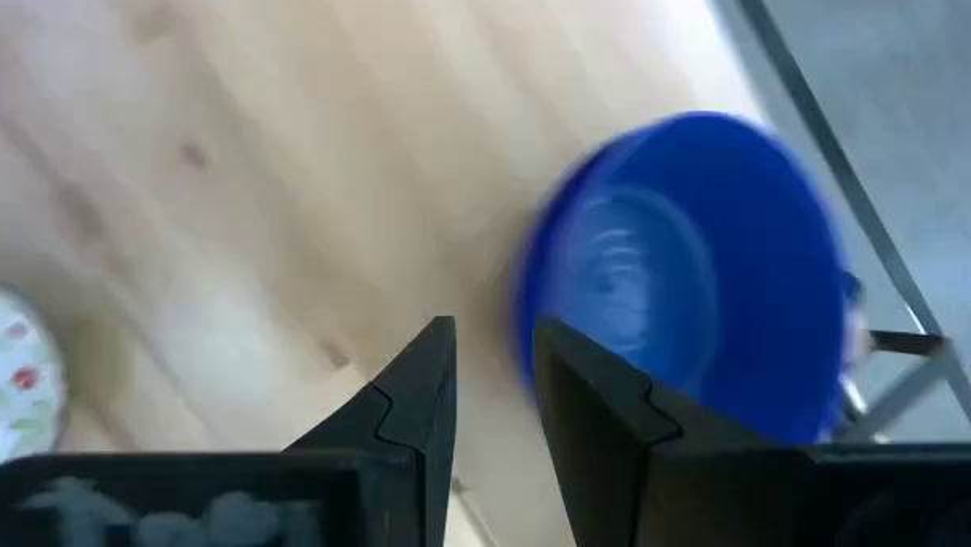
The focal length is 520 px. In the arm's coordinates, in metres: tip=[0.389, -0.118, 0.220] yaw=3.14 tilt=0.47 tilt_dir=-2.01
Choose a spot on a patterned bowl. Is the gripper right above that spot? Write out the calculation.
Patterned bowl: at (4, 363)
Where the gripper would land: (396, 309)
Gap right in the picture: about -0.207 m
Gap up in the picture: about -0.026 m
Picture right, in the arm's axes = (cos(yaw), sin(yaw)) = (cos(3.14), sin(3.14)) = (-1.000, 0.002)
Picture up, in the arm's axes = (-sin(yaw), cos(yaw)) = (-0.002, -1.000)
Move = gap right * picture right + gap up * picture up = -0.207 * (-1.000, 0.002) + (-0.026) * (-0.002, -1.000) = (0.207, 0.026) m
Target = tip + move = (0.389, -0.118) + (0.207, 0.026) = (0.596, -0.092) m
Length of the move = sqrt(0.207^2 + 0.026^2) = 0.209 m
Lined up (within 0.02 m)? 0.209 >= 0.02, so no
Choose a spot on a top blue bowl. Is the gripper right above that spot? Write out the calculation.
Top blue bowl: at (684, 263)
Where the gripper would land: (396, 309)
Gap right in the picture: about 0.099 m
Gap up in the picture: about 0.023 m
Picture right, in the arm's axes = (cos(yaw), sin(yaw)) = (cos(3.14), sin(3.14)) = (-1.000, 0.002)
Picture up, in the arm's axes = (-sin(yaw), cos(yaw)) = (-0.002, -1.000)
Move = gap right * picture right + gap up * picture up = 0.099 * (-1.000, 0.002) + 0.023 * (-0.002, -1.000) = (-0.099, -0.023) m
Target = tip + move = (0.389, -0.118) + (-0.099, -0.023) = (0.290, -0.141) m
Length of the move = sqrt((-0.099)^2 + (-0.023)^2) = 0.102 m
Lined up (within 0.02 m)? 0.102 >= 0.02, so no
